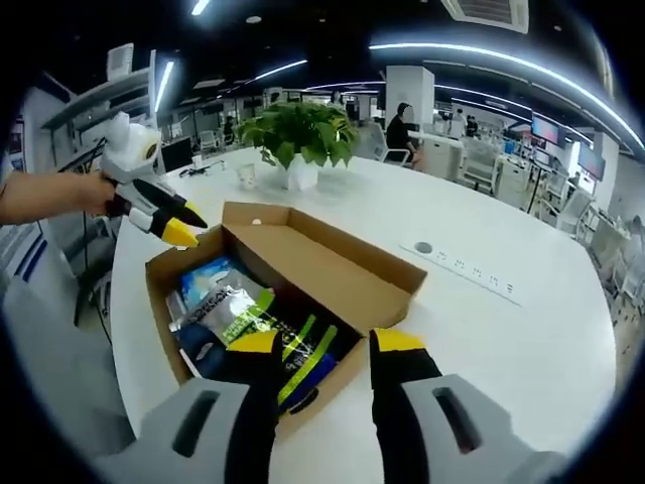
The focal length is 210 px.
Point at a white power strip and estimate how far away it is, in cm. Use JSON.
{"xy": [487, 279], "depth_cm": 31.7}
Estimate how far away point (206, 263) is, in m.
0.325
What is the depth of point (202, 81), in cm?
387.9
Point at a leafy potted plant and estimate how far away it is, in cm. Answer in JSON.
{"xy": [298, 135], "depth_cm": 54.9}
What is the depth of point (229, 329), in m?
0.186
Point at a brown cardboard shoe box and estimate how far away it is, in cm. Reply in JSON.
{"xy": [285, 246], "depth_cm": 33.0}
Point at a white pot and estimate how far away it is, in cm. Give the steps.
Pixel: (300, 176)
Edges: (281, 176), (319, 167)
Span in the image = √((319 − 281)² + (176 − 167)²) = 39 px
True span ≈ 12.9 cm
Depth = focal length × true span / span in the image = 210 × 12.9 / 39 = 69.5 cm
